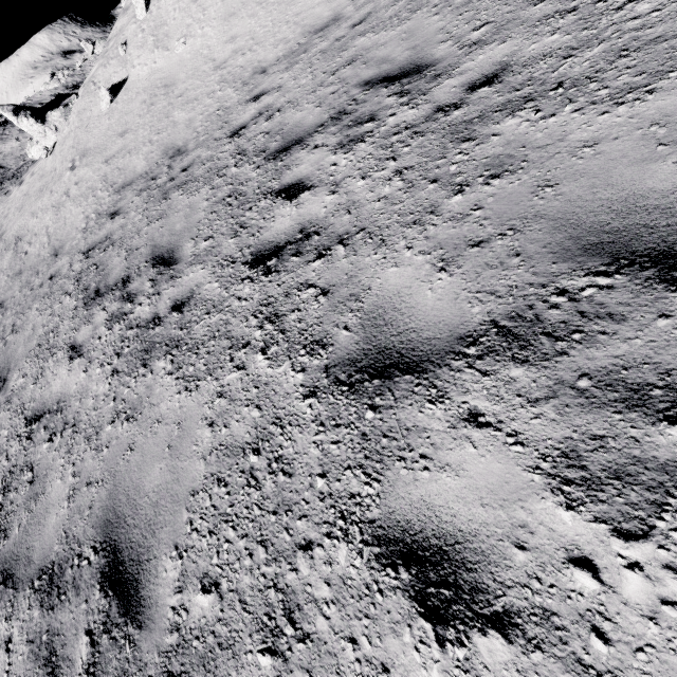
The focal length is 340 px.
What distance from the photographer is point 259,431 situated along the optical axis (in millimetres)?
2576

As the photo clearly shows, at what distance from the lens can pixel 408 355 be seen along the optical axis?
2189 millimetres

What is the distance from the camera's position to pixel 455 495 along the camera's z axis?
5.45 ft

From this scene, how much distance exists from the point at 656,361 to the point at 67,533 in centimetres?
455

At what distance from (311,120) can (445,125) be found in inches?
97.1

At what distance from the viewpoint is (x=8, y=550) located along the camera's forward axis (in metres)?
3.46

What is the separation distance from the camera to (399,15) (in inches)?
203

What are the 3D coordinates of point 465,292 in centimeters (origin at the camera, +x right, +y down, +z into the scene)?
(82, -30, 219)

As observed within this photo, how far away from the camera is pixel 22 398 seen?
17.5ft

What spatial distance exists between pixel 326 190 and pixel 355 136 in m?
0.85

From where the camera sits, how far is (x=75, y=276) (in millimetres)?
6922

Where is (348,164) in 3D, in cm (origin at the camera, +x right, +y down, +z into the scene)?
(11, -198, 385)

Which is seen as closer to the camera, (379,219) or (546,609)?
(546,609)

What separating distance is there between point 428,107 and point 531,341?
3.01 meters

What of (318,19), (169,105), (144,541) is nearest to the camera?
(144,541)

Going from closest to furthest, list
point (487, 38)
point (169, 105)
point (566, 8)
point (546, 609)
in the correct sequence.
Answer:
point (546, 609) < point (566, 8) < point (487, 38) < point (169, 105)

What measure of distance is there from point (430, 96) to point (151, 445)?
455cm

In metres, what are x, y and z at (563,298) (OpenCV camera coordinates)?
(1.22, -0.21, 1.83)

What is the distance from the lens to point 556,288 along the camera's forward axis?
1880 mm

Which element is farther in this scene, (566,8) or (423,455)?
(566,8)

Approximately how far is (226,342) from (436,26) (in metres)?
4.78

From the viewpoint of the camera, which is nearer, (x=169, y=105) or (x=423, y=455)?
(x=423, y=455)

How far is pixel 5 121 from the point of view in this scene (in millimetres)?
35781
